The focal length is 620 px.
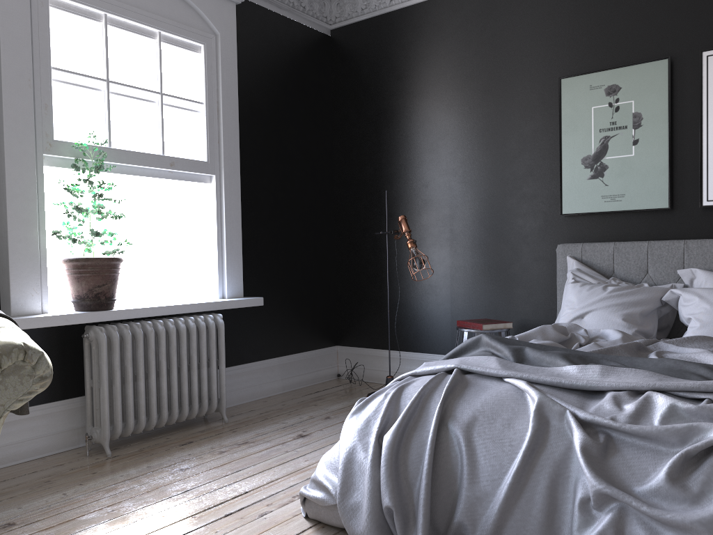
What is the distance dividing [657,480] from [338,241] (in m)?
4.58

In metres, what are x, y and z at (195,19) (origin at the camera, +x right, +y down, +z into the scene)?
(-1.25, -2.01, 4.77)

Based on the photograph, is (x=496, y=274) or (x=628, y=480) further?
(x=496, y=274)

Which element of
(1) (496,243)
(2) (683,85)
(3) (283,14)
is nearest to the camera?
(2) (683,85)

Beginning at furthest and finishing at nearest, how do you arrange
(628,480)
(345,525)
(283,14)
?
(283,14)
(345,525)
(628,480)

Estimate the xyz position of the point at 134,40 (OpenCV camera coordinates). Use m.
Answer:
(-1.57, -1.69, 4.36)

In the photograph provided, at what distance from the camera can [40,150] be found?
3810 millimetres

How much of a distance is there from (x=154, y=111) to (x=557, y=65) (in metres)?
3.11

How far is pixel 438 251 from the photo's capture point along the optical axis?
18.3ft

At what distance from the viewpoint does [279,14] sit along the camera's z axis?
18.5ft

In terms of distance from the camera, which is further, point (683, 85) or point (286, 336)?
point (286, 336)

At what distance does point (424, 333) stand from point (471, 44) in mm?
2571

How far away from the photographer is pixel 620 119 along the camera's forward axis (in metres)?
4.57

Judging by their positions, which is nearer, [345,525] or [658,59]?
[345,525]

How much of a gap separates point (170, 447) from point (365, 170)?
10.6ft

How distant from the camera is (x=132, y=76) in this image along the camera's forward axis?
14.3ft

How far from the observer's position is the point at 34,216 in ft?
12.3

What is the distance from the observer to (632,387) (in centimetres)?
235

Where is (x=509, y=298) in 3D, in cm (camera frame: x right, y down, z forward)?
(129, 16, 520)

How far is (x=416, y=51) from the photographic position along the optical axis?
18.5ft

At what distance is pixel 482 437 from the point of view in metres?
2.39

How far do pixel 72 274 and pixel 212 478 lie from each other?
5.14ft

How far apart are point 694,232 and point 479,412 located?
280 centimetres
